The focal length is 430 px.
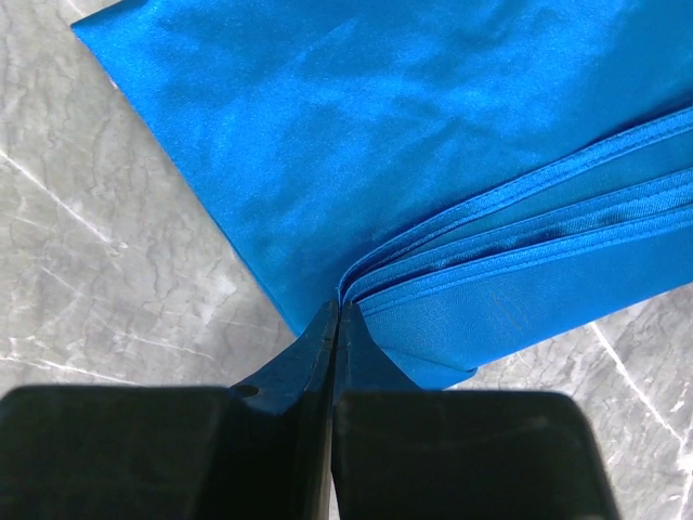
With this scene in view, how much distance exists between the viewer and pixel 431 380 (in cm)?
19.1

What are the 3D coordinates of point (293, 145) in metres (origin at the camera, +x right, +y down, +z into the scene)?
(-0.021, -0.039, 0.147)

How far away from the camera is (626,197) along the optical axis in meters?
0.169

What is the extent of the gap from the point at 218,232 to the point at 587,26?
0.492 ft

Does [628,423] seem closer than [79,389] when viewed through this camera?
No

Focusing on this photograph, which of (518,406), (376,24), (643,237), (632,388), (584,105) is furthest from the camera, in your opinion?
(632,388)

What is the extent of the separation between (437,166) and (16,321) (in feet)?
0.554

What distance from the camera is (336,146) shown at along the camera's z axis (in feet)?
0.491

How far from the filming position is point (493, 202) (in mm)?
164

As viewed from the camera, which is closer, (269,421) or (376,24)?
(269,421)

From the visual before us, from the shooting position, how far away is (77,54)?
0.130 metres

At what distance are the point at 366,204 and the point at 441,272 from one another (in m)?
0.040

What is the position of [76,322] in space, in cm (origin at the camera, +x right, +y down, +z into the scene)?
(-10.7, 2.5, 16.3)

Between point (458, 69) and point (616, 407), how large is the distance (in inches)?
8.02

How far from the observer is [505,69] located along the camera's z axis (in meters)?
0.148

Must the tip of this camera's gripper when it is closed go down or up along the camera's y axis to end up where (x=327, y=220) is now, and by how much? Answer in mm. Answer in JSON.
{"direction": "up", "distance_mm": 32}

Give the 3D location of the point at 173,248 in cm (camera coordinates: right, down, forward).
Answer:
(-6.7, -0.3, 15.8)

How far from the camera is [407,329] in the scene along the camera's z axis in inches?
6.99

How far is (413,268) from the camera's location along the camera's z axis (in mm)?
166

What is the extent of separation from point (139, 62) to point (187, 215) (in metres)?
0.051

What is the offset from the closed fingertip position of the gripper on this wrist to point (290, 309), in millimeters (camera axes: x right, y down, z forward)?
(-20, 2, 22)

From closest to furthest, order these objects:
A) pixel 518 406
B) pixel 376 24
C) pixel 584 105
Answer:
pixel 518 406, pixel 376 24, pixel 584 105

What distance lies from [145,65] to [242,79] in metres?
0.028

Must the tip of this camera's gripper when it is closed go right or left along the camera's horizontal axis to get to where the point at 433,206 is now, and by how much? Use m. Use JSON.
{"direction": "right", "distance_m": 0.036}

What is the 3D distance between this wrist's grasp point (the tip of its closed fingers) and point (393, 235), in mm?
37

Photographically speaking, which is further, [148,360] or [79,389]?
[148,360]

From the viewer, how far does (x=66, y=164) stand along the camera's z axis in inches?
5.55
